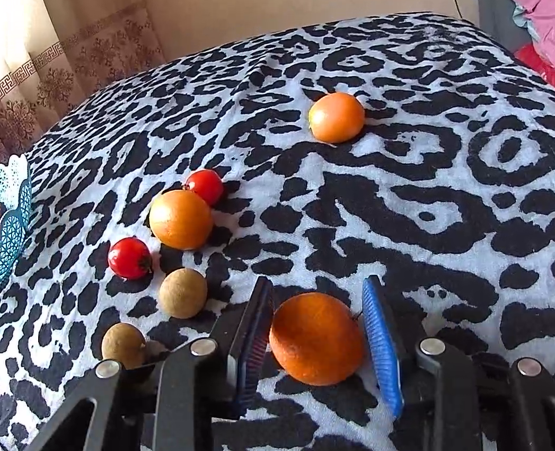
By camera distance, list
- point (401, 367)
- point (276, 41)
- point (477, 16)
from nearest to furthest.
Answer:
1. point (401, 367)
2. point (276, 41)
3. point (477, 16)

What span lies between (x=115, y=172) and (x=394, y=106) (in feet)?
0.90

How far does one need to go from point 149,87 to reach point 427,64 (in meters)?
0.39

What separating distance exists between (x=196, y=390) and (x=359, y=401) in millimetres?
83

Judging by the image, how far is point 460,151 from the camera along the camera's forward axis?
0.19m

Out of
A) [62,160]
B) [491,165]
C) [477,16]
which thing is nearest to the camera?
[491,165]

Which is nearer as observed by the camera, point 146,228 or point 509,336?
point 509,336

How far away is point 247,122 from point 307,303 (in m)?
0.20

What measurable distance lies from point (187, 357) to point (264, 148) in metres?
0.20

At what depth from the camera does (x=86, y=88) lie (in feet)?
3.38

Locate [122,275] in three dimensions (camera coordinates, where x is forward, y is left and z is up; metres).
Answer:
(0.195, 0.102, -0.033)

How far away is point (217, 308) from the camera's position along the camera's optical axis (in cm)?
17.3

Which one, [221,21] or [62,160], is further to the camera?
[221,21]

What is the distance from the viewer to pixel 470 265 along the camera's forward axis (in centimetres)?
14.1

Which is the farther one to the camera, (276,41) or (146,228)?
(276,41)

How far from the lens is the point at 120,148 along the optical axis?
0.33 meters

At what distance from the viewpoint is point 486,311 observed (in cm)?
12.4

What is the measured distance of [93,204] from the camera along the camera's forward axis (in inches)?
11.05

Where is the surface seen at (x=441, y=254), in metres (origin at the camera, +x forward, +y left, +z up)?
(0.152, -0.083, -0.016)

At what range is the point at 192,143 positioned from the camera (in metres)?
0.29

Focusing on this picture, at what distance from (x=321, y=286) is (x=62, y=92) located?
3.940ft

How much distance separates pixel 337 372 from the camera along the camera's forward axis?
116 millimetres

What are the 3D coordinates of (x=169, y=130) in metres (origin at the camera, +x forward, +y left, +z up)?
(0.315, 0.114, 0.096)
